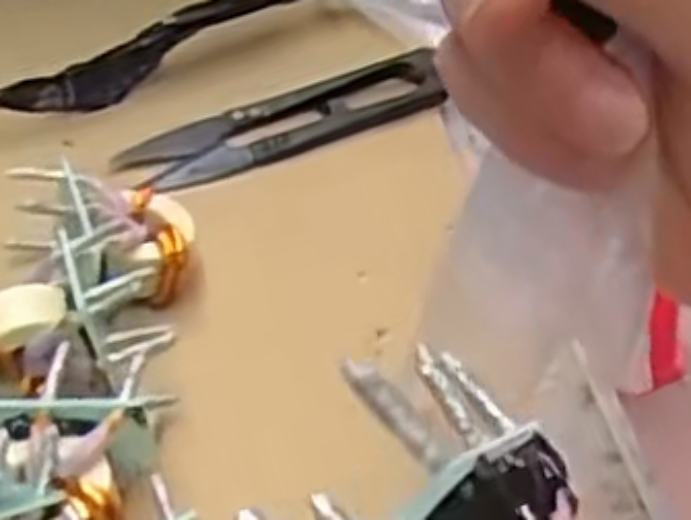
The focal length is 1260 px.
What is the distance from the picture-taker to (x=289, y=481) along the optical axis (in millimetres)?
287

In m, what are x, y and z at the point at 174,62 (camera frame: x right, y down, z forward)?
(-0.053, -0.061, 0.393)

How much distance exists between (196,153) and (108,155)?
2.5 centimetres

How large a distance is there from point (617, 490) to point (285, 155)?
5.44 inches

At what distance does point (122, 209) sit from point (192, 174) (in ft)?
0.12

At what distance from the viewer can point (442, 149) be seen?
38.1 cm

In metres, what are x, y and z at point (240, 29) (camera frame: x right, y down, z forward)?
(-0.033, -0.073, 0.399)

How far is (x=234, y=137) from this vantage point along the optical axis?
1.196ft

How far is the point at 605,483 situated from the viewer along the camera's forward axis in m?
0.28

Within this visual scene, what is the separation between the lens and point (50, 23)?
43.0 cm

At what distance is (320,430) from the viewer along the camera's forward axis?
29.7 cm

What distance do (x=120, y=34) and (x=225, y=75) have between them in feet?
0.17

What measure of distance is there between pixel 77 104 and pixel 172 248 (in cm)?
8.4

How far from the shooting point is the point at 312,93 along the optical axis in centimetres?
37.6

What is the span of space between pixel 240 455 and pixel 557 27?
0.468ft

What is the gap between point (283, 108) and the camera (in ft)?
1.23

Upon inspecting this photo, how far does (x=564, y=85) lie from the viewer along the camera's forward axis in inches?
7.56

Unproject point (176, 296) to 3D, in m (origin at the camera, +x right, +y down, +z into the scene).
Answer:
(-0.041, 0.008, 0.318)
